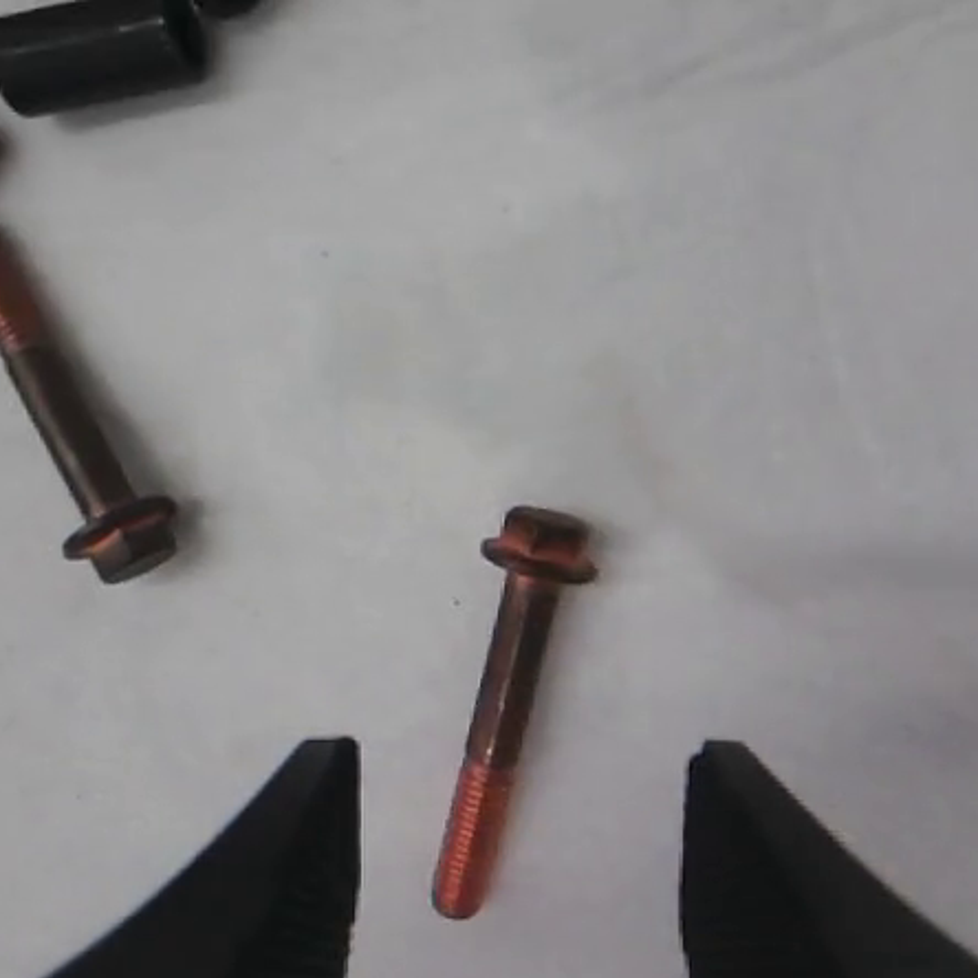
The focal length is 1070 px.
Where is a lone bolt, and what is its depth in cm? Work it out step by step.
Pixel: (512, 705)
Opposite edges: (492, 876), (546, 510)
Size in the image = √((546 − 492)² + (876 − 510)²) = 370 px
True size ≈ 6.6 cm
Distance = focal length × true size / size in the image = 1070 × 6.6 / 370 = 19.1 cm
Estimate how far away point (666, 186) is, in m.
0.18
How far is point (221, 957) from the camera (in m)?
0.07
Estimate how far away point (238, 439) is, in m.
0.19
